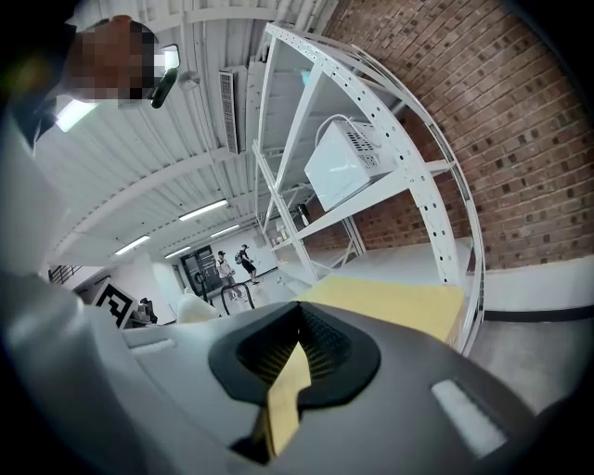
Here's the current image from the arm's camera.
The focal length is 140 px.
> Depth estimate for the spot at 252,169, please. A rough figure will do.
That's 294 cm.
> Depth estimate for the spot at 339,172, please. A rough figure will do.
That's 45 cm.
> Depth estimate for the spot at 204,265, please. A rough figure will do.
That's 495 cm.
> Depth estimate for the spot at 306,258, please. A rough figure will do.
That's 108 cm.
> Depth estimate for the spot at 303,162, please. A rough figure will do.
That's 86 cm.
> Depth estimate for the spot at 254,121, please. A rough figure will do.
That's 143 cm.
